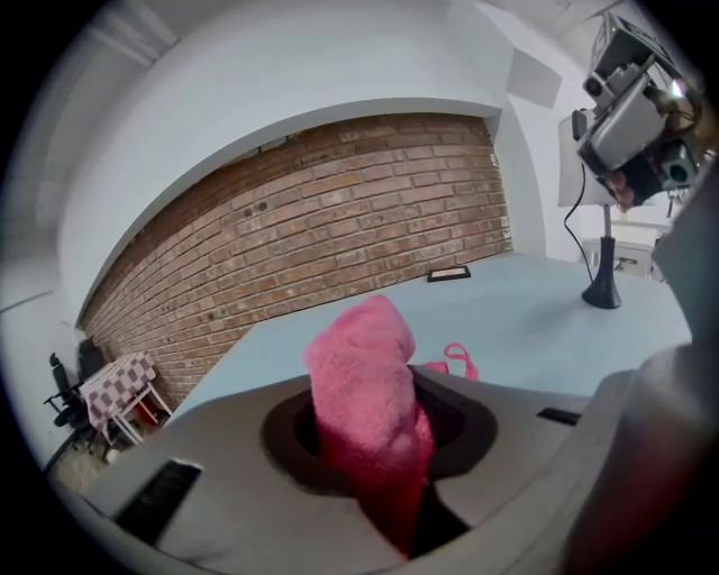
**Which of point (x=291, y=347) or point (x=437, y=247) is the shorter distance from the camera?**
point (x=291, y=347)

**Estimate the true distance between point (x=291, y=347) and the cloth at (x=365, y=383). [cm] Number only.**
40.6

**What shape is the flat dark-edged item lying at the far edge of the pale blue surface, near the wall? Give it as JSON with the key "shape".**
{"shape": "rectangular"}

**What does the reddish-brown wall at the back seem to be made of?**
It seems to be made of bricks.

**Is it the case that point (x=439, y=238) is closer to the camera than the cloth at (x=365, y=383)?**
no

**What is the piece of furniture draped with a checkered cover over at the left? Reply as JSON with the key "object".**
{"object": "table"}

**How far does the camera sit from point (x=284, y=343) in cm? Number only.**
42.9

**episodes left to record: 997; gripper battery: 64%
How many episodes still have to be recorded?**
997 episodes

